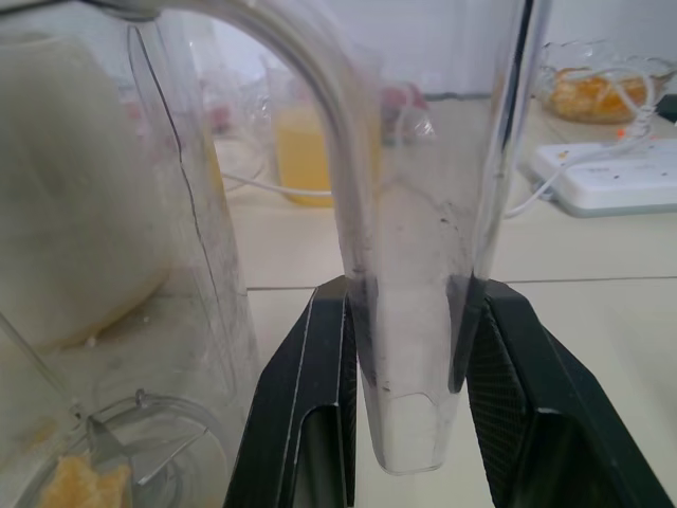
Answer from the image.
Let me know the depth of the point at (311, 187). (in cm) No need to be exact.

34 centimetres

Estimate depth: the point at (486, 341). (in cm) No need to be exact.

7 centimetres

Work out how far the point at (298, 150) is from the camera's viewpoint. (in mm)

328 millimetres

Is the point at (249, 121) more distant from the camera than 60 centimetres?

no

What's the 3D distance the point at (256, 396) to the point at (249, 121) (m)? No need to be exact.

0.38 metres

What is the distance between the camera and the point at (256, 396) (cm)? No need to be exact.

6 centimetres

